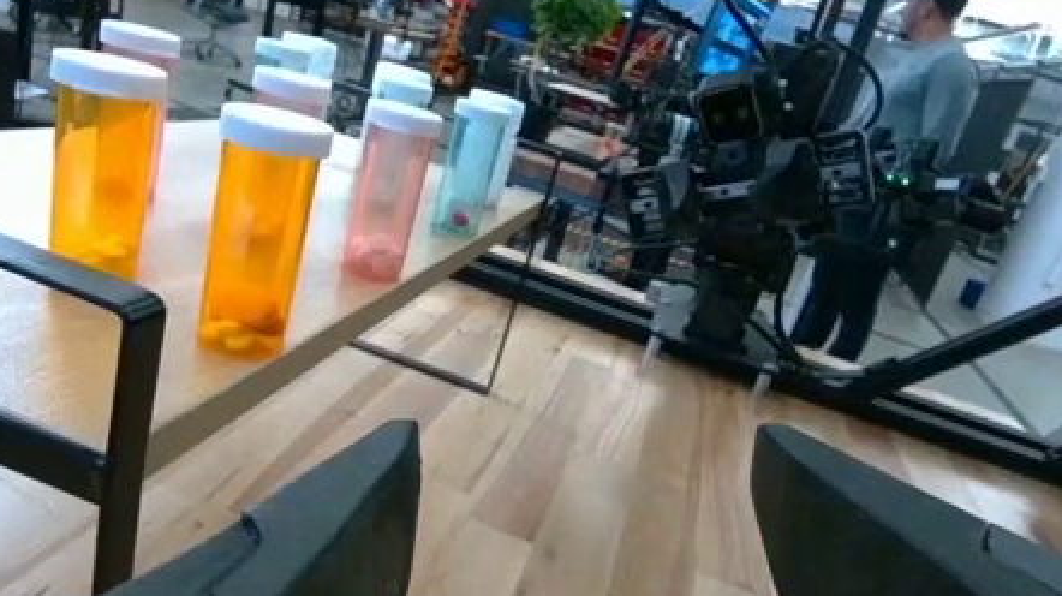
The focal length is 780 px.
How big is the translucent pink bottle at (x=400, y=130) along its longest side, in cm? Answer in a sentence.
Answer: The longest measurement of the translucent pink bottle at (x=400, y=130) is around 6.3 centimeters.
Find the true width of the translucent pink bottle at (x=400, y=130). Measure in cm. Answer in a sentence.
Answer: For the translucent pink bottle at (x=400, y=130), the width is 2.2 centimeters.
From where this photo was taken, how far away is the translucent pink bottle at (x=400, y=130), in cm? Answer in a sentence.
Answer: The distance from the camera to the translucent pink bottle at (x=400, y=130) is 25.8 centimeters.
